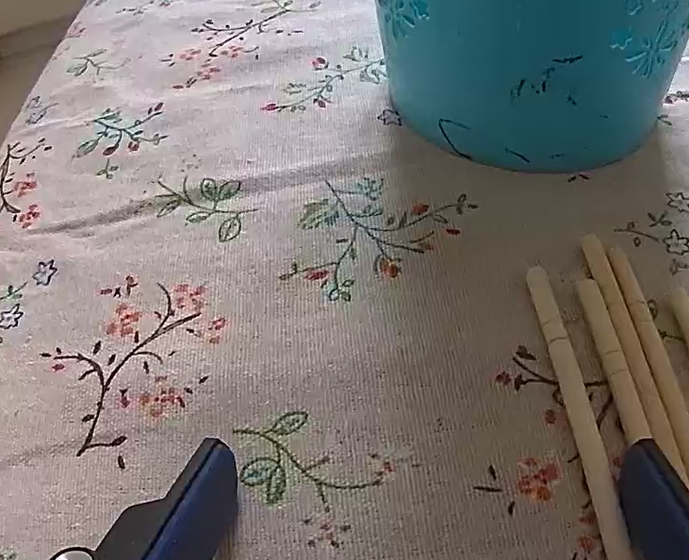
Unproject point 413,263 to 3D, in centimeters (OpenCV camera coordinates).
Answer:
(1.8, -0.4, 15.5)

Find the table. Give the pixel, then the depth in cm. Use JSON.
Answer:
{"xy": [336, 285], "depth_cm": 15.3}

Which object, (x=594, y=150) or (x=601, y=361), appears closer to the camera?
(x=601, y=361)

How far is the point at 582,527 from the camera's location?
107 mm

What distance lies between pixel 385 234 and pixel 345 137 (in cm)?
4.6

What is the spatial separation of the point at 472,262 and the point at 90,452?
0.366ft

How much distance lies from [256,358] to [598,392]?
83 millimetres

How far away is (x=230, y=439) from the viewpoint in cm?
12.9

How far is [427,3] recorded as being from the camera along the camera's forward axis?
0.464ft

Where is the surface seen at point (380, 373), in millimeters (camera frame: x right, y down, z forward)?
(8, 22, 136)

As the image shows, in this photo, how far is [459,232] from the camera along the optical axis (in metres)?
0.160

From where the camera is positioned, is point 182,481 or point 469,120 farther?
point 469,120

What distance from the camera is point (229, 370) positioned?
0.140 meters

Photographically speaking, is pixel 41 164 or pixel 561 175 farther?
pixel 41 164

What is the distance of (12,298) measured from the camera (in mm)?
163

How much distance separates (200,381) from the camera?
0.139 m

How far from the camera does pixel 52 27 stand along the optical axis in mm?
1174

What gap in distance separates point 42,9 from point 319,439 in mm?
1404
